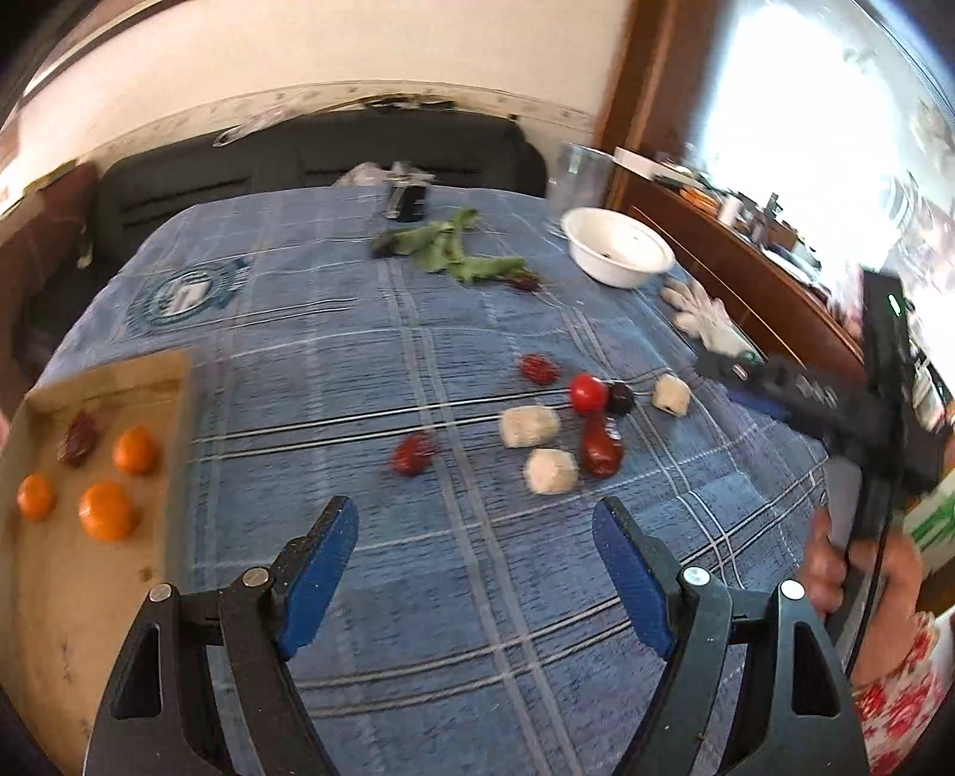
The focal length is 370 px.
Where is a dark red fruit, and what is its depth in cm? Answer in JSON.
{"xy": [538, 370], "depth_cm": 27.4}
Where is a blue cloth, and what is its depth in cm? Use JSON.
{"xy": [476, 642], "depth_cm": 15.0}
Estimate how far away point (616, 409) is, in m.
0.267
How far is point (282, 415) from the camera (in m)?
0.220
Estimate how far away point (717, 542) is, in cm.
20.1
